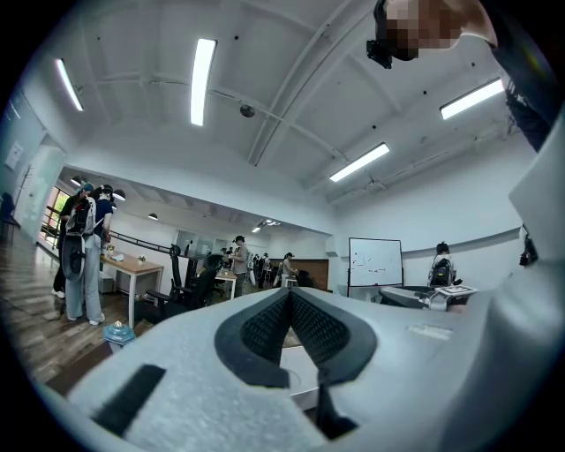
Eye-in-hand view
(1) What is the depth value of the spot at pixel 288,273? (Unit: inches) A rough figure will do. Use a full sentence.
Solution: In camera coordinates, the spot at pixel 288,273 has a depth of 153 inches.
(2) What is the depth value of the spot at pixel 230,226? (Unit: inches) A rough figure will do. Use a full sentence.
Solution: In camera coordinates, the spot at pixel 230,226 has a depth of 209 inches.
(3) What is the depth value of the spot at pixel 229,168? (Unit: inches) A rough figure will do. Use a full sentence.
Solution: In camera coordinates, the spot at pixel 229,168 has a depth of 107 inches.
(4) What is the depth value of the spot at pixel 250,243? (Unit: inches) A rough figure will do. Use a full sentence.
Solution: In camera coordinates, the spot at pixel 250,243 has a depth of 211 inches.
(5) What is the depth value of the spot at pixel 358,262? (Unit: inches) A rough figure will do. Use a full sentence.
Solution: In camera coordinates, the spot at pixel 358,262 has a depth of 84 inches.
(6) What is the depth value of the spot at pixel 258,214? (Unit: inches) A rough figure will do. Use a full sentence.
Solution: In camera coordinates, the spot at pixel 258,214 has a depth of 113 inches.
